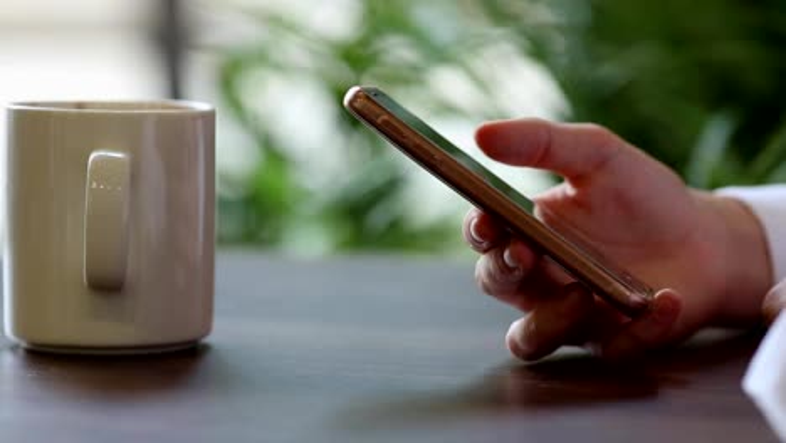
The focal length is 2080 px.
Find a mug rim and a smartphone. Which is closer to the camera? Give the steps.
Mug rim: pixel (115, 106), depth ≈ 88.4 cm
Smartphone: pixel (496, 197), depth ≈ 77.7 cm
Compare the depths: 77.7 < 88.4
Closer to the camera: smartphone
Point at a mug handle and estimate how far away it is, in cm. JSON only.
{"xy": [106, 220], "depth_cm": 80.8}
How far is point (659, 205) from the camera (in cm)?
92.3
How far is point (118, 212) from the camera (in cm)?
80.8
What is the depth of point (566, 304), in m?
0.840
